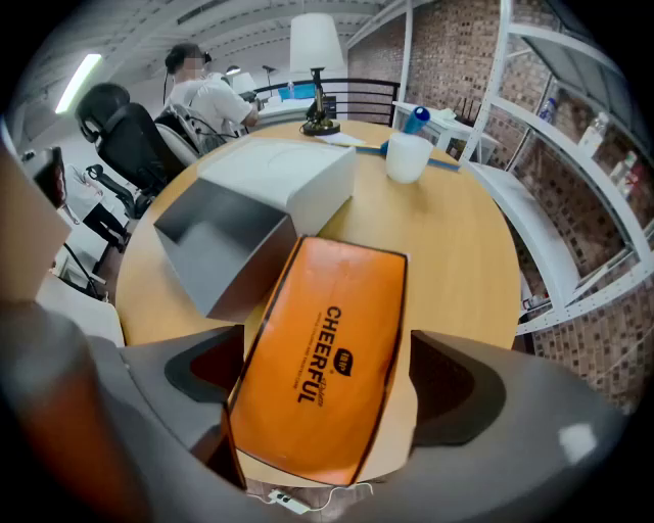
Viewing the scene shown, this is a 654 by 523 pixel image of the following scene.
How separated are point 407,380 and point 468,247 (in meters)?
0.226

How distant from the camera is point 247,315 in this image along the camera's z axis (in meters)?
0.164

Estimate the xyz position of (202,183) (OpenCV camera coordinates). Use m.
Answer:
(-0.223, -0.139, 0.213)

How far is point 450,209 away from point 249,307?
0.370 metres

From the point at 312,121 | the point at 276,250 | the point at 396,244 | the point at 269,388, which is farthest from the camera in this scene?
the point at 312,121

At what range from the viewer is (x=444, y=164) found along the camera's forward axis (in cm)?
32.4

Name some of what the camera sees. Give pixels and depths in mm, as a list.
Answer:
- orange tissue pack (321,363): 69 mm
- white cup (409,155): 230 mm
- white-and-grey container (245,230): 225 mm

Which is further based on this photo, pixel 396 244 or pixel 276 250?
pixel 396 244

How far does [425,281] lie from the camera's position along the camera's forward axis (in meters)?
0.185

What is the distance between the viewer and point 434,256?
201mm

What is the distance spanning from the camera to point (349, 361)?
0.069 m

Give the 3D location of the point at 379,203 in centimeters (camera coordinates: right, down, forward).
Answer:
(8.9, -10.0, 25.2)

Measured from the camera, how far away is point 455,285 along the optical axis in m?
0.180

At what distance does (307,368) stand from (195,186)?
32.0cm

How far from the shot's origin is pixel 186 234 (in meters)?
0.226

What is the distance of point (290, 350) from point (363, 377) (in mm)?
39

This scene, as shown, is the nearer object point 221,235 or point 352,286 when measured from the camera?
point 352,286

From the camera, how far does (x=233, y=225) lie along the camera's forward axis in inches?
9.08
